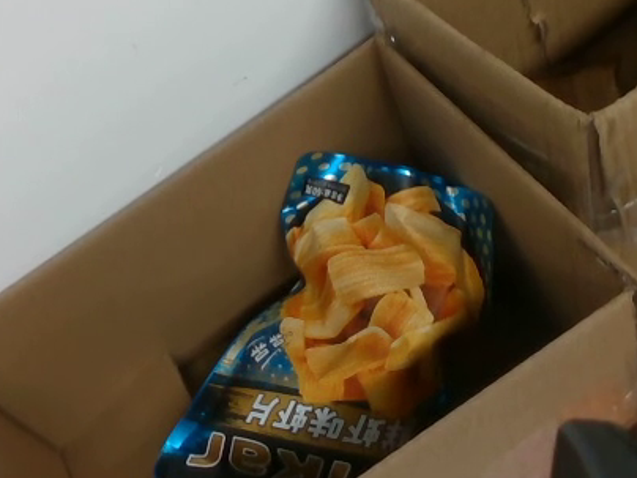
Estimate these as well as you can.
The Euclidean distance from the surface at column 398, row 458 to the surface at column 193, row 376 measures 24.8 cm.
Measured in 3D, the distance from the surface at column 514, row 139 to the surface at column 536, row 166 is 1.7 cm.
Looking at the surface at column 169, row 224 and the surface at column 398, row 458, the one further back is the surface at column 169, row 224.
The estimated depth of the surface at column 536, row 166 from the camera is 46.9 cm.
In this photo, of the surface at column 514, row 139 and the surface at column 193, row 376, the one closer to the camera is the surface at column 514, row 139.
The distance between the camera and the surface at column 115, row 439 comes out to 59.2 cm.
